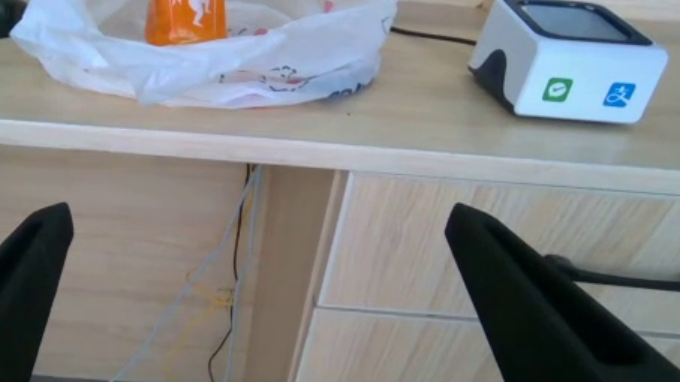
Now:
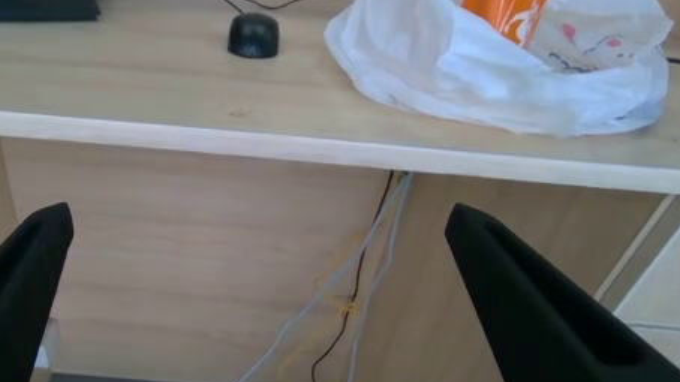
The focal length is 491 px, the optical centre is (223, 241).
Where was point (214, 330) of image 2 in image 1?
[109, 323]
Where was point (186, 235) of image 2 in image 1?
hidden
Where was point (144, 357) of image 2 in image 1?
[47, 350]
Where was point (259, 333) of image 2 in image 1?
[153, 327]
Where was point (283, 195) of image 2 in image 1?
[147, 186]
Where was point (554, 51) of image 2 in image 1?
hidden
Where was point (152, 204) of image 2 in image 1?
[21, 195]
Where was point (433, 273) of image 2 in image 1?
[268, 263]
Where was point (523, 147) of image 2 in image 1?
[172, 120]
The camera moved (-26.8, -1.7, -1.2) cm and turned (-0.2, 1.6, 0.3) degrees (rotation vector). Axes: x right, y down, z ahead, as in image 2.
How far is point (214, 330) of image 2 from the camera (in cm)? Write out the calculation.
In image 1: (109, 323)
Lens distortion: small
With the camera's turn undone = (109, 323) rotated by (0.2, -1.6, -0.3) degrees = (95, 322)
Parallax in x = 95 - 214 = -119 px
Pixels from centre = 95 - 223 = -128 px
Depth = (focal length * move right - pixels from centre * move ahead) / parallax = (491 * (-26.8) - (-128) * (-1.2)) / (-119) = (-13158.8 - 153.6) / (-119) = -13312.4 / (-119) = 111.9 cm
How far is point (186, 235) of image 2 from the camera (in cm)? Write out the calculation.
In image 1: hidden, so can't triangulate
Depth by eye ~ 94.9 cm
